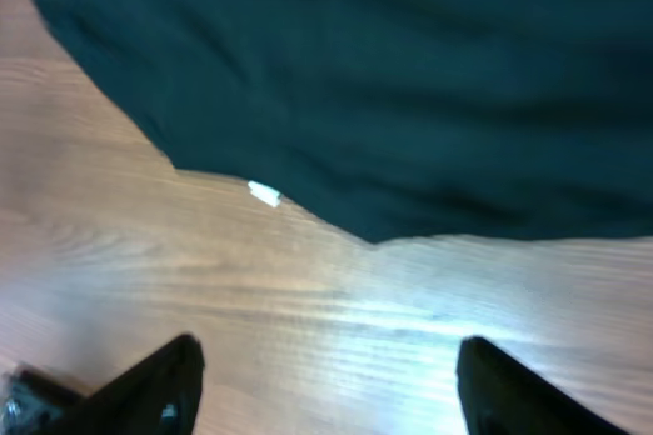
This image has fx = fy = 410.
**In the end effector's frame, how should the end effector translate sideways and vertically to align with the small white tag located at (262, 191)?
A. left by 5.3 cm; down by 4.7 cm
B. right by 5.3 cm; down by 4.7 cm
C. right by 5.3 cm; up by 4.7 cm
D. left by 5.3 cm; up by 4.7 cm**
A. left by 5.3 cm; down by 4.7 cm

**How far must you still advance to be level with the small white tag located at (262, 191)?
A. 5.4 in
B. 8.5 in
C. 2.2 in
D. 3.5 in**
B. 8.5 in

